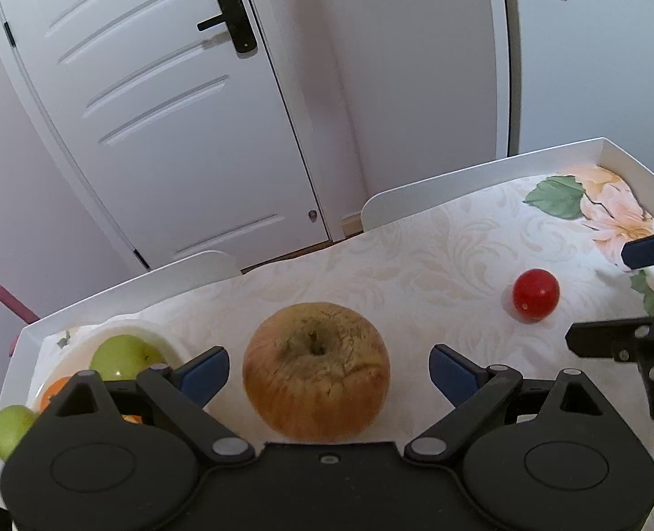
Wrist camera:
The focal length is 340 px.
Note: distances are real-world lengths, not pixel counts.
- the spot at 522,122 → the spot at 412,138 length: 12 inches
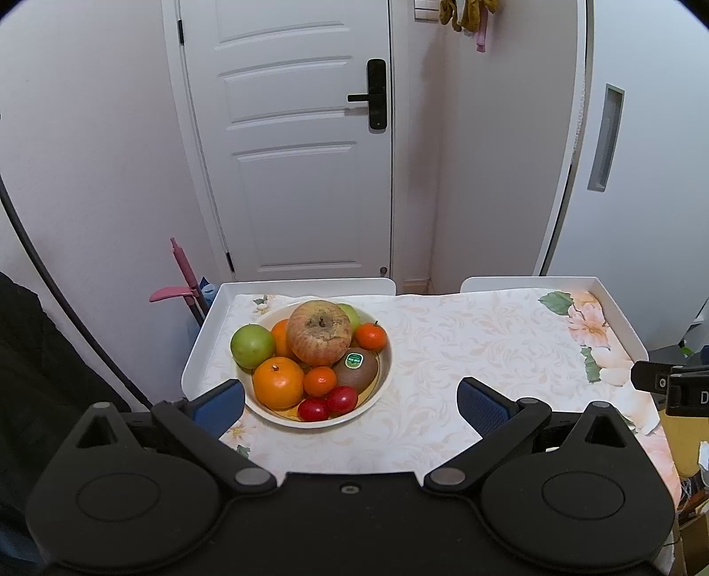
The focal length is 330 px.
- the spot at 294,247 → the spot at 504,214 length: 39 inches
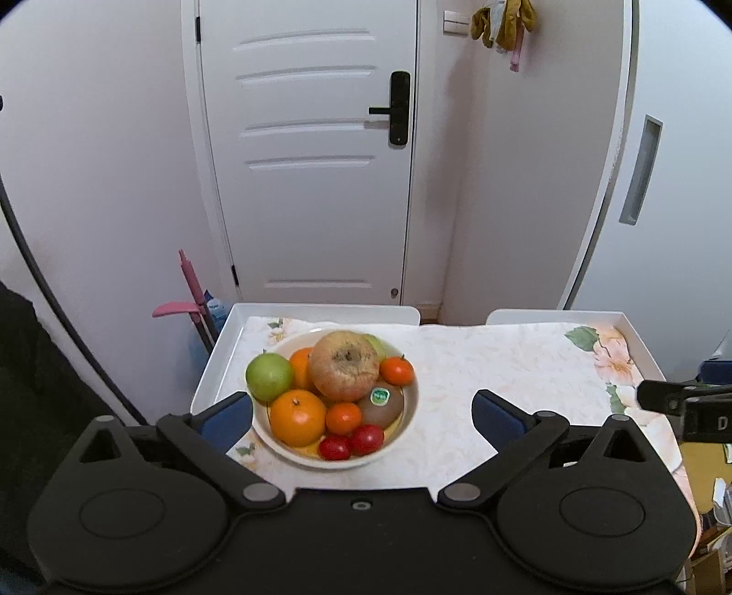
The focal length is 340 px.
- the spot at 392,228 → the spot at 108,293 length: 41 inches
